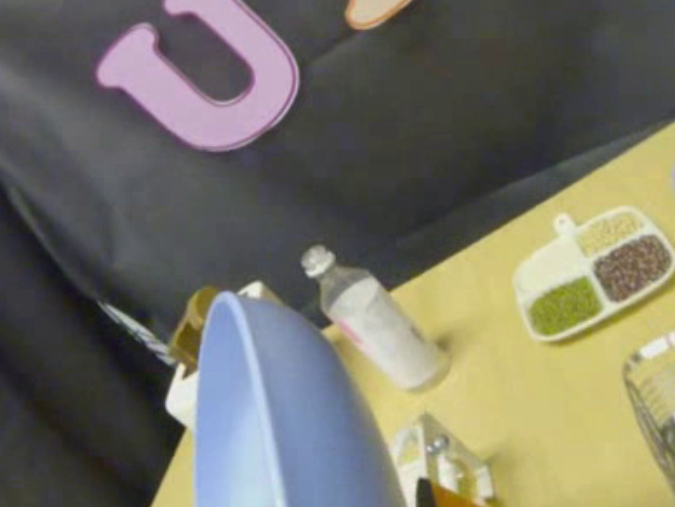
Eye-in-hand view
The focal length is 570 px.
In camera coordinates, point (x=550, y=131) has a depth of 82.2 cm.
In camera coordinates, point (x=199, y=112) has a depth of 92.1 cm.
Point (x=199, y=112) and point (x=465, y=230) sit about 51.0 cm from each other.
